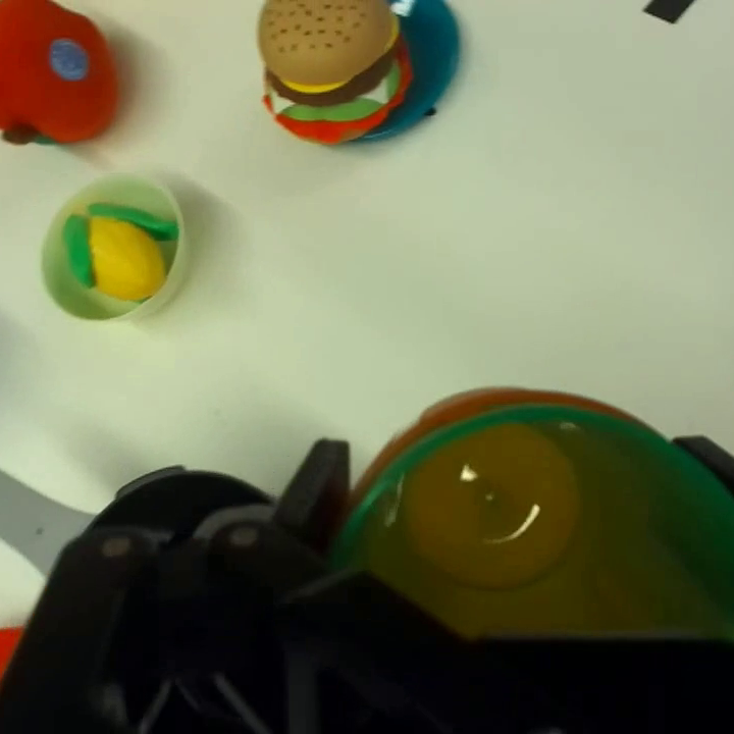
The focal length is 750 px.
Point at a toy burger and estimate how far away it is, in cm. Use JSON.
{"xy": [334, 52], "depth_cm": 34.0}
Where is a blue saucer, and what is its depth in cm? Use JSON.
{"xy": [429, 59], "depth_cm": 39.2}
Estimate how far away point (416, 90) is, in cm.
38.9
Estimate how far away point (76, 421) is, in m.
0.41
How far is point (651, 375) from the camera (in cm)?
33.4
